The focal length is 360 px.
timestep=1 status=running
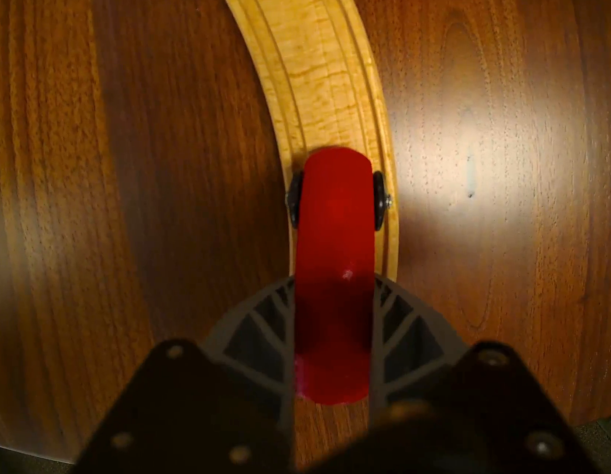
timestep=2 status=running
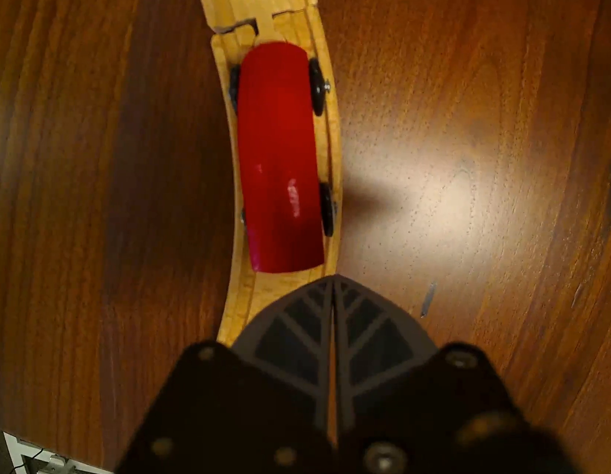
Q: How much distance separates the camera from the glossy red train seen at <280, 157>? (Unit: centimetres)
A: 10.9 centimetres.
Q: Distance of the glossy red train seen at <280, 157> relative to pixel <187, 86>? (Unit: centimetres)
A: 5.6 centimetres.
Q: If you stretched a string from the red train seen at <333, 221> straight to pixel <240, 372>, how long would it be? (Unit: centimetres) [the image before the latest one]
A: 4.8 centimetres.
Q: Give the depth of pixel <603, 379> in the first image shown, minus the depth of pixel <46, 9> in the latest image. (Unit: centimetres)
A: 2.8 centimetres.
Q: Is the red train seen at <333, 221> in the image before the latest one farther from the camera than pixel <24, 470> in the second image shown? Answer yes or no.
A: No.
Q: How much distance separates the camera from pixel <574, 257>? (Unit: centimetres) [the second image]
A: 15.2 centimetres.
